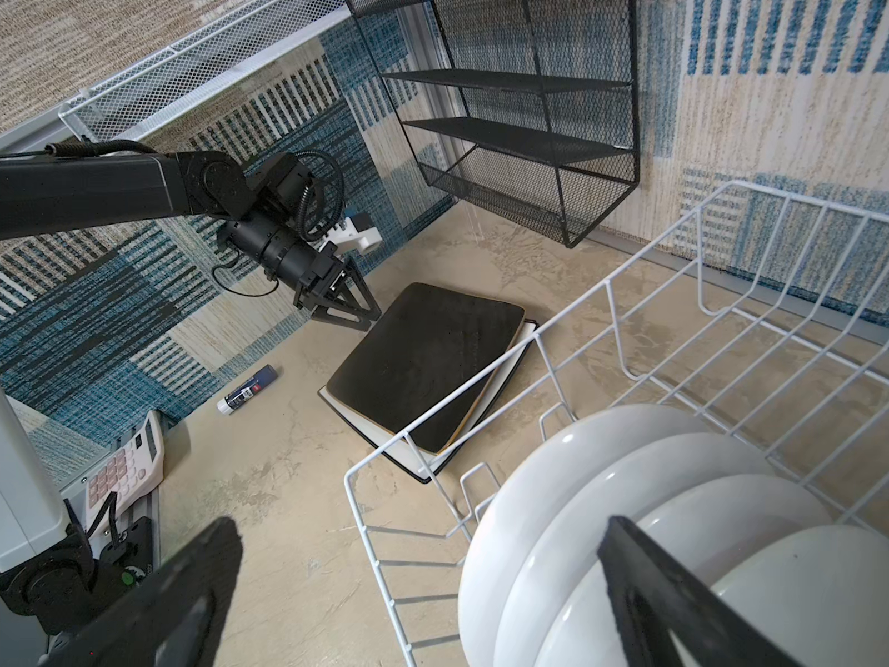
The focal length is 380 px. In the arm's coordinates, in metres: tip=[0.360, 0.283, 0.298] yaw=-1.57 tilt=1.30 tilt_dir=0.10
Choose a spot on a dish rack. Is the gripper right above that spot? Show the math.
Dish rack: pixel (829, 385)
Where the gripper would land: (511, 642)
Gap right in the image ≈ 0.286 m
Gap up in the image ≈ 0.168 m
Image right, in the arm's axes = (cos(yaw), sin(yaw)) = (cos(-1.57), sin(-1.57)) = (0.001, -1.000)
Image up, in the arm's axes = (-sin(yaw), cos(yaw)) = (1.000, 0.001)
Move = gap right * image right + gap up * image up = 0.286 * (0.001, -1.000) + 0.168 * (1.000, 0.001) = (0.168, -0.286) m
Goal = tip + move = (0.360, 0.283) + (0.168, -0.286) = (0.528, -0.003) m
Length of the move = sqrt(0.168^2 + (-0.286)^2) = 0.332 m
Lined up (within 0.02 m)? 0.332 >= 0.02, so no
